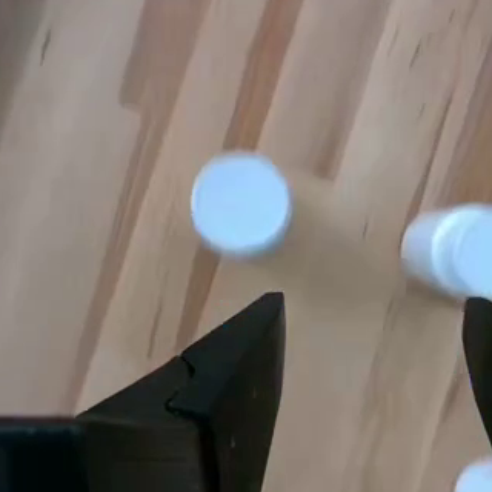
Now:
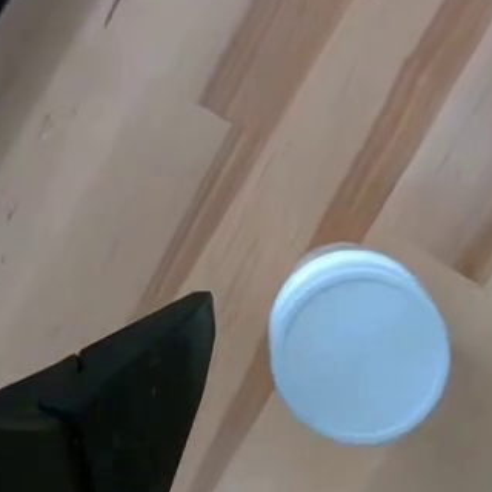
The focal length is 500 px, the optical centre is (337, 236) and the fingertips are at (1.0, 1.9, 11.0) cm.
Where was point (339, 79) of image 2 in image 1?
[207, 70]
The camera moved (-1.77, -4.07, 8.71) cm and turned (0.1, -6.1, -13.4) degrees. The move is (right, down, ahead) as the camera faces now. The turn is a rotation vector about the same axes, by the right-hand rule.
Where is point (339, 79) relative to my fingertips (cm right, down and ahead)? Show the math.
Match in image 1: (207, 70)
Lens distortion: small
Without the rotation = (207, 70) rotated by (-0.1, 6.1, 13.4) degrees = (303, 55)
Disparity in x = 303 - 339 = -36 px
Pixels from centre = 303 - 337 = -34 px
Depth = (focal length * move right - pixels from centre * move ahead) / disparity = (500 * (-1.77) - (-34) * 8.71) / (-36) = (-885 - (-296.14)) / (-36) = -588.86 / (-36) = 16.4 cm
Right of the camera = (x - centre x) * depth / focal length = (339 - 337) * 16.4 / 500 = 0.1 cm
Down from the camera = (y - centre y) * depth / focal length = (79 - 236) * 16.4 / 500 = -5.1 cm
Offset = (right, down, depth) - fingertips = (0.1, -5.1, 16.4) - (1.0, 1.9, 11.0) = (-0.9, -7.0, 5.4) cm
Between the fingers? no
